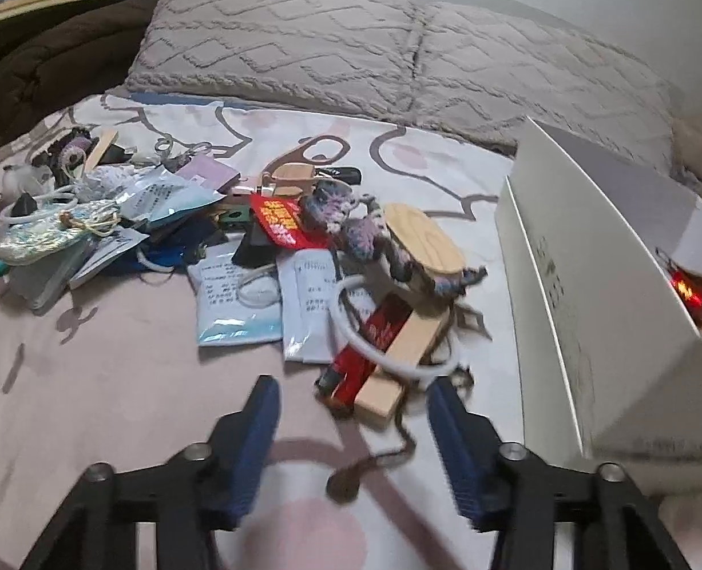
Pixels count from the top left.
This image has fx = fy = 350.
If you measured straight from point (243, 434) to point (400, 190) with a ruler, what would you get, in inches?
12.4
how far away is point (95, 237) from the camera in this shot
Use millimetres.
202
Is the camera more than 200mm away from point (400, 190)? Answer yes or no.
Yes
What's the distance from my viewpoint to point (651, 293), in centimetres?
9.4
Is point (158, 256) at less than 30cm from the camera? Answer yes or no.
Yes
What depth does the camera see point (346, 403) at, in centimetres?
16.0
